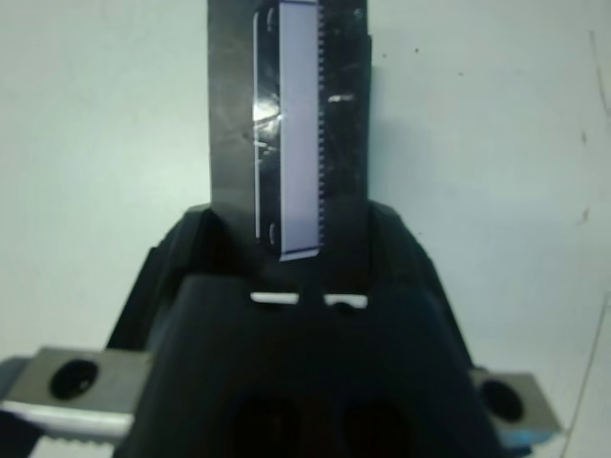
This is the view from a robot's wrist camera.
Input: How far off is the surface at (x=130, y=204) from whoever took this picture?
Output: 18.4 centimetres
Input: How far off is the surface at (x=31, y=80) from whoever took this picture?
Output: 19.6 centimetres
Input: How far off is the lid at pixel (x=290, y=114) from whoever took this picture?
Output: 9.0 centimetres
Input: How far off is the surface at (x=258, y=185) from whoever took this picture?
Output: 9.3 centimetres
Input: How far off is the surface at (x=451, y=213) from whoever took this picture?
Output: 17.2 centimetres
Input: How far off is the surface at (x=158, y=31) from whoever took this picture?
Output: 19.3 centimetres
